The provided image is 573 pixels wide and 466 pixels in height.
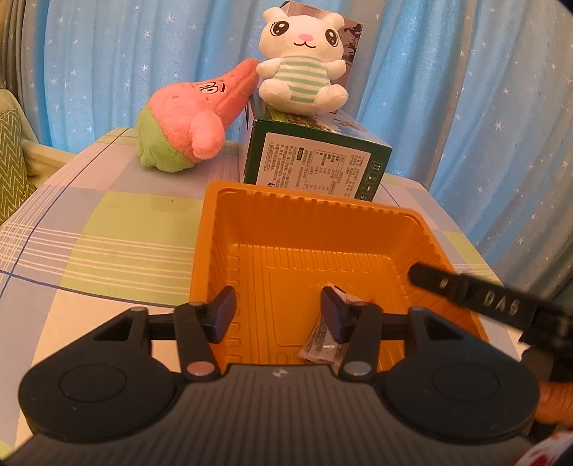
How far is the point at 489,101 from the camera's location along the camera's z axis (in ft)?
1.735

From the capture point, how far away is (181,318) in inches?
3.39

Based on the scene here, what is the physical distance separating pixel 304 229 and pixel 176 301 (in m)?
0.162

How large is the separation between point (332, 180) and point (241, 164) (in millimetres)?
148

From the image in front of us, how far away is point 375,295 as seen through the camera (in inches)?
11.49

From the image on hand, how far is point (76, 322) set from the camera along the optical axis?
0.179m

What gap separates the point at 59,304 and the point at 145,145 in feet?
0.890

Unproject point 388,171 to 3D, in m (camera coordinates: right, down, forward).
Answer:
(0.317, -0.162, 0.722)

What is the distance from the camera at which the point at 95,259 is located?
0.237 metres

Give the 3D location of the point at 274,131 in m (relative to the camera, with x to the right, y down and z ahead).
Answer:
(-0.006, -0.119, 0.320)

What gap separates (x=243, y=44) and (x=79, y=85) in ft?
2.152

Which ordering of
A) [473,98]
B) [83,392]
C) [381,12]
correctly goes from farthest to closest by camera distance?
1. [473,98]
2. [381,12]
3. [83,392]

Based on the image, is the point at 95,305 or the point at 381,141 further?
the point at 381,141

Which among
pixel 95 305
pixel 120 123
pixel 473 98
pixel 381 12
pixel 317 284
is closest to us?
pixel 95 305

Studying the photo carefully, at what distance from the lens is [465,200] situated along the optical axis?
0.695 metres

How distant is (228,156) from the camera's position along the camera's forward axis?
19.21 inches

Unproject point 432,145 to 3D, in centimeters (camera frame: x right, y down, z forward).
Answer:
(40.0, -21.2, 59.4)

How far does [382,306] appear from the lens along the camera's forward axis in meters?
0.280

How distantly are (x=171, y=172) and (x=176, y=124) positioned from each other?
0.081 metres

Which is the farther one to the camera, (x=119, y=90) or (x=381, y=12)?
(x=119, y=90)

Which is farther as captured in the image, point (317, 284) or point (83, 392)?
point (317, 284)

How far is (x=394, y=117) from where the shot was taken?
65.3 centimetres

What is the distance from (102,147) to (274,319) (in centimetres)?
45.4
